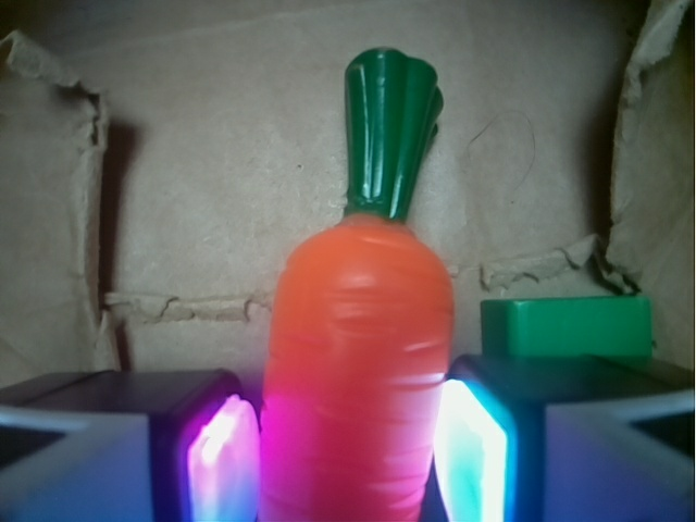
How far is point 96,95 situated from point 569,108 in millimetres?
95

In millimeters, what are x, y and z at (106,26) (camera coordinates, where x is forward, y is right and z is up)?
(70, -48, 51)

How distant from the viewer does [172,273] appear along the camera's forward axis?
67mm

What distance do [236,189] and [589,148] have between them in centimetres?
7.3

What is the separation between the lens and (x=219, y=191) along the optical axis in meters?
0.069

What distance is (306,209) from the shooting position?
69 millimetres

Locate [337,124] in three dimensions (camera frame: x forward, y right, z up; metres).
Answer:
(0.070, 0.001, 0.028)

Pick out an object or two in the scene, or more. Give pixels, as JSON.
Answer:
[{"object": "carrot", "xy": [359, 359]}, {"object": "dark green stem", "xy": [388, 131]}, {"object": "green block", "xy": [567, 324]}]

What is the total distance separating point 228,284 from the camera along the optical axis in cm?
6.7

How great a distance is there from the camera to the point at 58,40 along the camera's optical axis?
6.9 cm

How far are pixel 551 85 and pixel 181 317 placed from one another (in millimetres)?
88

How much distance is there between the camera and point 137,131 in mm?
69

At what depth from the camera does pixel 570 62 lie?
72 mm

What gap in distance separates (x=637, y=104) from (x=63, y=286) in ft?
0.397

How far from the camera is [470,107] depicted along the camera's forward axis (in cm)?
7.1
